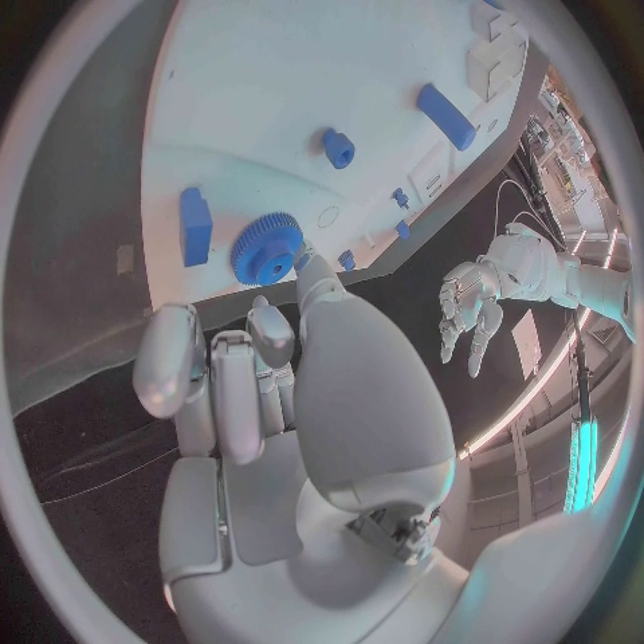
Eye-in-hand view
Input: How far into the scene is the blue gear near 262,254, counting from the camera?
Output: The depth is 12.5 cm.
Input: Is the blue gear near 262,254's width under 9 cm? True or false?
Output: True.
